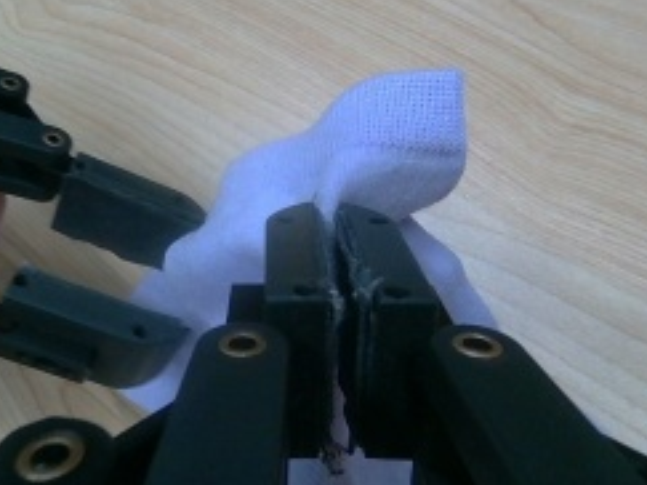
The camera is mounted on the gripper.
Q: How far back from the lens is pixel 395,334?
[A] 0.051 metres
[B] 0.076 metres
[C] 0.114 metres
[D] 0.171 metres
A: [B] 0.076 metres
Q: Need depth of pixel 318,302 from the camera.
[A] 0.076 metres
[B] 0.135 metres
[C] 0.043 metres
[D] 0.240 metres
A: [A] 0.076 metres
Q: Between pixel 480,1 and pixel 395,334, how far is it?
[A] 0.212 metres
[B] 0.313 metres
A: [A] 0.212 metres
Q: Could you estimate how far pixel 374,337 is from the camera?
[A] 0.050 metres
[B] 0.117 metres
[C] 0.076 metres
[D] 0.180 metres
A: [C] 0.076 metres
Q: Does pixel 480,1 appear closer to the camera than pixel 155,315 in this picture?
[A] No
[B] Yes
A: [A] No
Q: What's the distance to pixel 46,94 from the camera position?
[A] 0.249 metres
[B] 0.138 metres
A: [A] 0.249 metres
